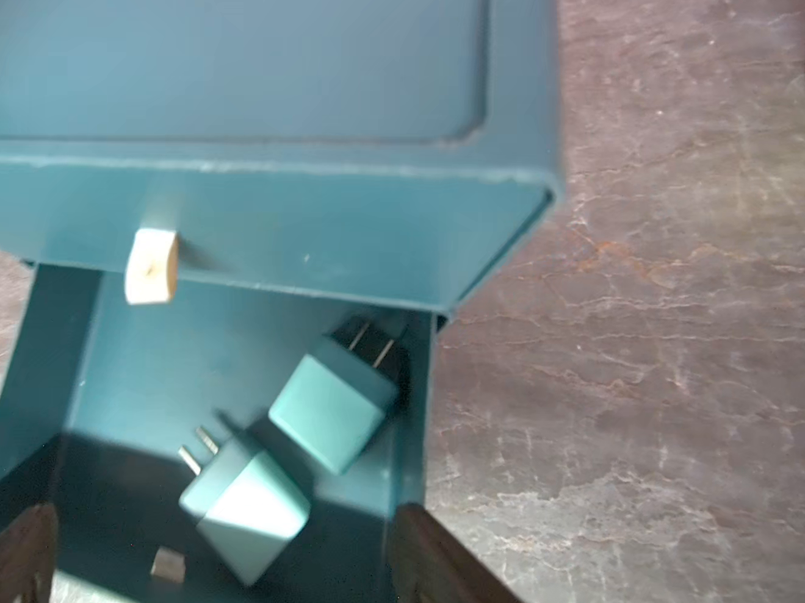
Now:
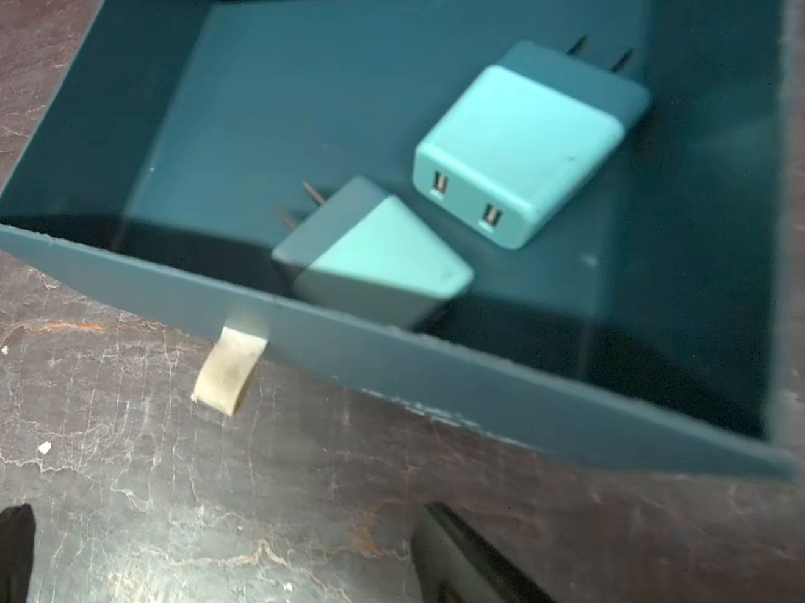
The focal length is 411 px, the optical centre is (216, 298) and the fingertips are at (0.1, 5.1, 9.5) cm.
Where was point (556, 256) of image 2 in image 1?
[364, 471]
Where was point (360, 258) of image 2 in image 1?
[238, 512]
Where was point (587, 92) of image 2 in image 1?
[363, 386]
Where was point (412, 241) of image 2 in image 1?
[271, 495]
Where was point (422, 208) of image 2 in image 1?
[280, 447]
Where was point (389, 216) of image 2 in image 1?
[261, 478]
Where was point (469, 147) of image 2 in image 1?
[299, 423]
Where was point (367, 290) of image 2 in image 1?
[244, 536]
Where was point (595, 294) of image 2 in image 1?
[388, 498]
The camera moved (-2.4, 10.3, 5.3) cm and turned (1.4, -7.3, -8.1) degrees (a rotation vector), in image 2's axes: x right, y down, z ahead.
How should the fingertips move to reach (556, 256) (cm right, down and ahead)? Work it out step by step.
In image 1: (364, 471)
Lens distortion: small, but non-square pixels can throw off triangulation
Estimated depth ≈ 12.8 cm
Right of the camera = (x − centre x) × depth ÷ focal length = (556 − 216) × 12.8 ÷ 411 = 10.6 cm
Down from the camera = (y − centre y) × depth ÷ focal length = (256 − 298) × 12.8 ÷ 411 = -1.3 cm
Offset = (right, down, depth) − fingertips = (10.6, -1.3, 12.8) − (0.1, 5.1, 9.5) = (10.5, -6.4, 3.3) cm
Between the fingers? no
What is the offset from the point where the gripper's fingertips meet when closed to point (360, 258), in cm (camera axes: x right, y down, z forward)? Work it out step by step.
In image 1: (238, 512)
Lens distortion: small, but non-square pixels can throw off triangulation
Estimated depth ≈ 12.4 cm
Right of the camera = (x − centre x) × depth ÷ focal length = (360 − 216) × 12.4 ÷ 411 = 4.3 cm
Down from the camera = (y − centre y) × depth ÷ focal length = (258 − 298) × 12.4 ÷ 411 = -1.2 cm
Offset = (right, down, depth) − fingertips = (4.3, -1.2, 12.4) − (0.1, 5.1, 9.5) = (4.2, -6.3, 2.9) cm
Between the fingers? no
